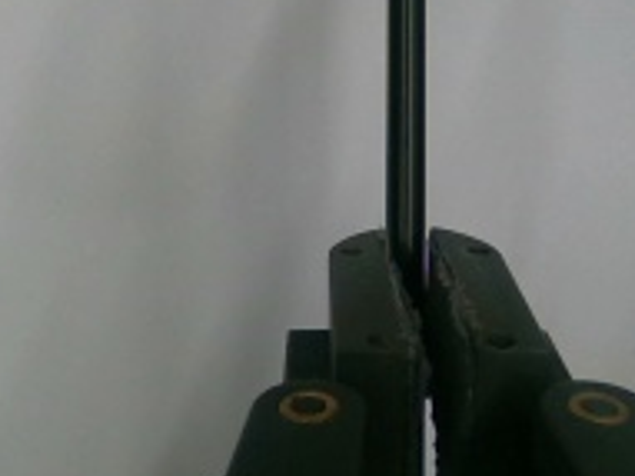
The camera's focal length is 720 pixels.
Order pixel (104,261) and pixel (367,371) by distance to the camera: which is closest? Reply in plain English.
Pixel (367,371) is closer.

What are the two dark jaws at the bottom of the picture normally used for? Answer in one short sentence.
They are used to grip and hold objects.

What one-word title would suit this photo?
Gripped

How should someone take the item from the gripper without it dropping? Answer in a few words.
Hold it before opening the jaws.

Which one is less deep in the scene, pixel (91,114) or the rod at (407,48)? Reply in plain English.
Closer: the rod at (407,48)

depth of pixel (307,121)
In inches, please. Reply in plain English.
It's roughly 6.8 inches from the lens.

